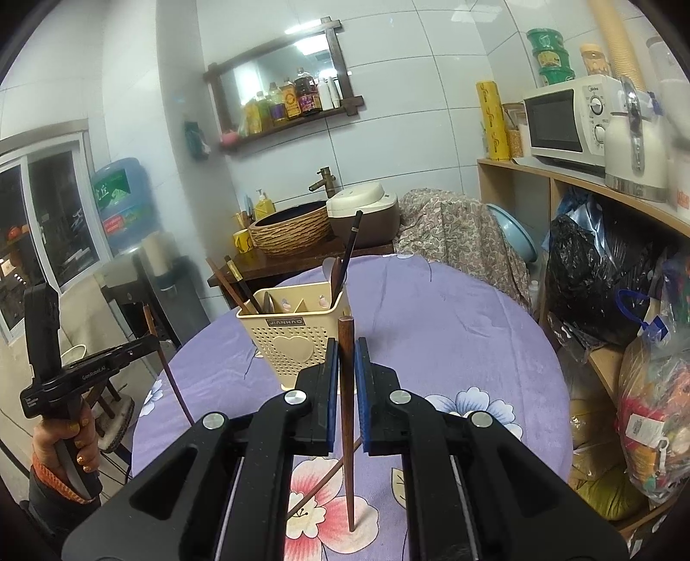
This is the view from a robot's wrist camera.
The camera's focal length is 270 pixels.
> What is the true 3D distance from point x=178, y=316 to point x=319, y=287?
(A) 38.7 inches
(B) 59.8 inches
(A) 38.7 inches
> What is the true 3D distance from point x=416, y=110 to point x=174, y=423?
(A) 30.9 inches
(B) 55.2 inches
(B) 55.2 inches
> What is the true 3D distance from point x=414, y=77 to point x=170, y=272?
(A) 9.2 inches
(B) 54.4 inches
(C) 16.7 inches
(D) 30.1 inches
(B) 54.4 inches
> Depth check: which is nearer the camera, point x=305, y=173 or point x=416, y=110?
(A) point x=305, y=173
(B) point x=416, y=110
(B) point x=416, y=110
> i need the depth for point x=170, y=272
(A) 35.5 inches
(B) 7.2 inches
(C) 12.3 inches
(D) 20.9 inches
(A) 35.5 inches
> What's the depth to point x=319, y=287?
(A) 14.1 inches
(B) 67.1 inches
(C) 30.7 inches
(A) 14.1 inches
